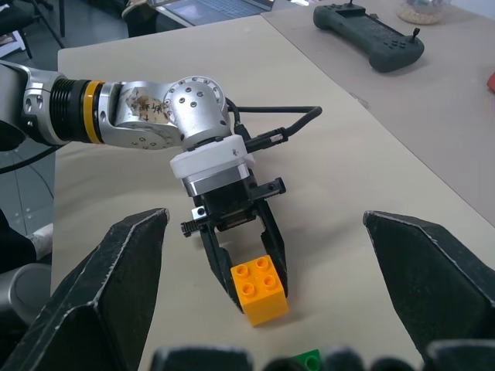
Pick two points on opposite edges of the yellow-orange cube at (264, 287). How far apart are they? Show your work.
Real span: about 2.9 cm
Endpoints: (239, 298), (280, 282)
Apparent span = sqrt((280 - 239)^2 + (298 - 282)^2) = 44 px
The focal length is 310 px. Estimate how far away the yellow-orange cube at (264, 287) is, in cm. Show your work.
Depth = focal length * real span / apparent span = 310 * 2.9 / 44 = 20.4 cm
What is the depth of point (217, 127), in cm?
24.1
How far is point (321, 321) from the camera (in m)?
0.23
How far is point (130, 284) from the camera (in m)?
0.07
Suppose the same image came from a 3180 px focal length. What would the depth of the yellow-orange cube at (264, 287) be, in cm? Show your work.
Depth = focal length * real span / apparent span = 3180 * 2.9 / 44 = 209.6 cm
